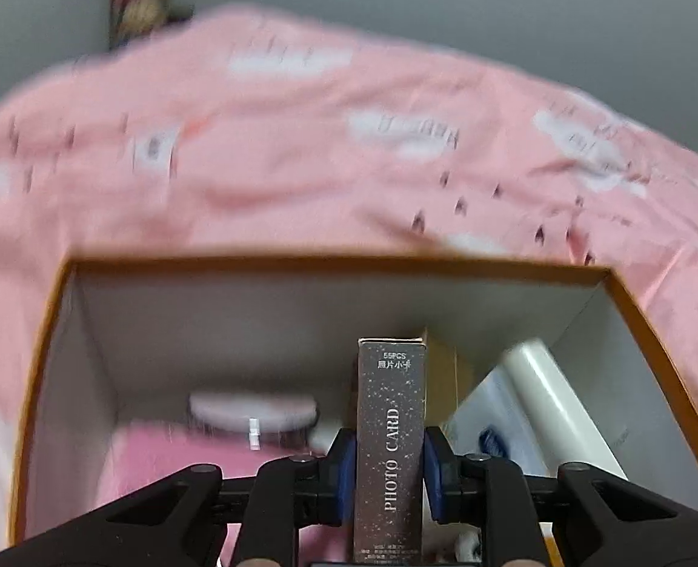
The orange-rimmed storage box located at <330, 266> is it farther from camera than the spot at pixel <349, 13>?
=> No
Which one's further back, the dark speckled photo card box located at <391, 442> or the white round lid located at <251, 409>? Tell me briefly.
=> I'd go with the white round lid.
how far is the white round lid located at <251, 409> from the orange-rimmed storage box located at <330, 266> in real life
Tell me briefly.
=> Roughly 85 millimeters in a straight line.
